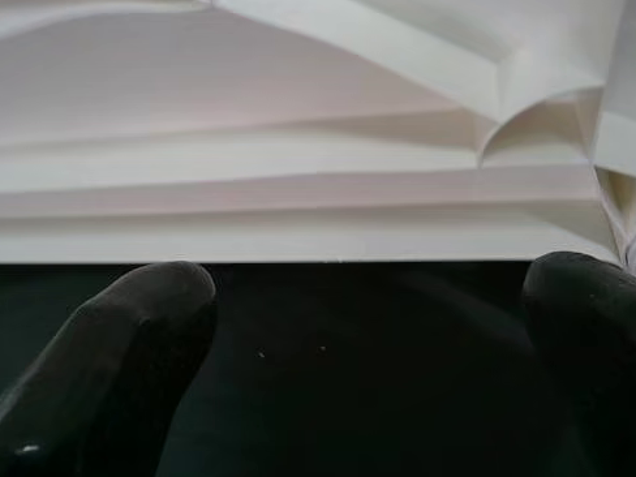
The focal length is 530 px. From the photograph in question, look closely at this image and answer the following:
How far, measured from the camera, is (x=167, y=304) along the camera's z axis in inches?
3.07

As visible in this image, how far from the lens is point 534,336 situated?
9.8 cm

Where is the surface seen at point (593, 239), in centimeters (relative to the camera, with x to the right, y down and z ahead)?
(10.1, 0.0, 19.5)

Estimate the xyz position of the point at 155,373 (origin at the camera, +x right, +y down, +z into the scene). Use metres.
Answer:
(-0.022, 0.018, 0.072)

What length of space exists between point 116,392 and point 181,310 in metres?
0.020

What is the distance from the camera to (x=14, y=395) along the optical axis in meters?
0.059

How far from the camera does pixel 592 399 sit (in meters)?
0.079

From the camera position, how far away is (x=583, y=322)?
0.081 m

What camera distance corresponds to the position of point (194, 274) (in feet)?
0.303

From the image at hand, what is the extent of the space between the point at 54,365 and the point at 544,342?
7.7 cm

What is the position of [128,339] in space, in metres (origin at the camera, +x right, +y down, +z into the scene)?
(-0.024, 0.013, 0.067)

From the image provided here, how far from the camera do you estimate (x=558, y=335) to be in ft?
0.290

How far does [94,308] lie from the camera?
2.89 inches

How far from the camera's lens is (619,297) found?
74 millimetres

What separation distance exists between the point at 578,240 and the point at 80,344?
7.18 inches
